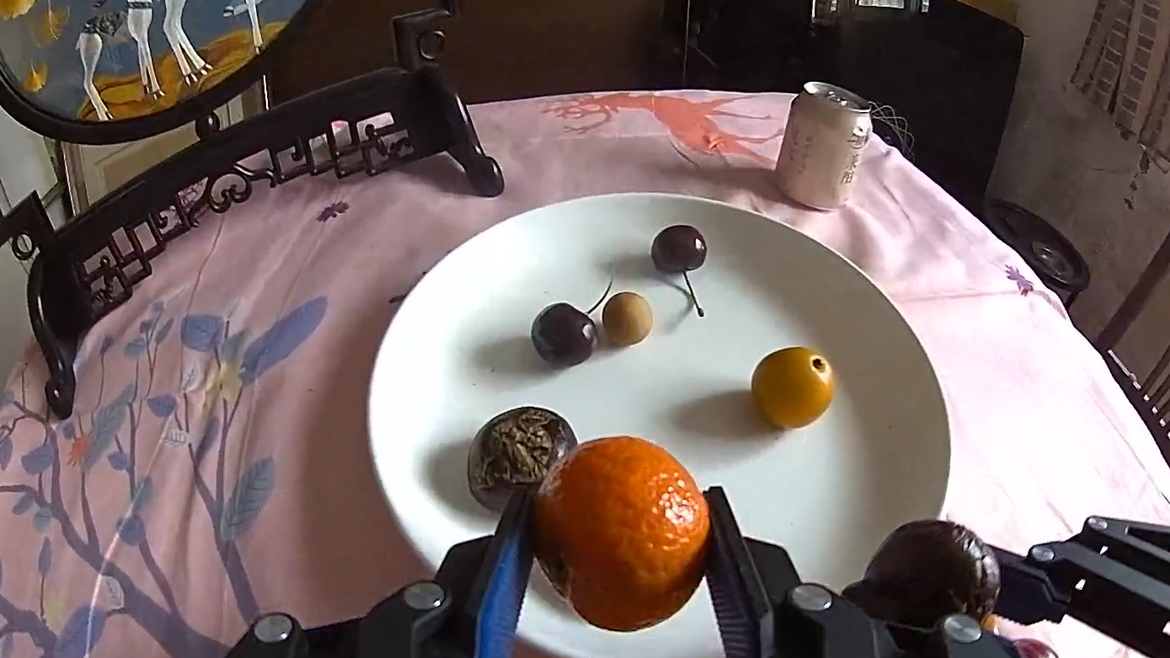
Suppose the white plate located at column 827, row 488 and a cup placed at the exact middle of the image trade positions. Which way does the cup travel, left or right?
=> right
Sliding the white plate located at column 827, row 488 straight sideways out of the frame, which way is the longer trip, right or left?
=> left
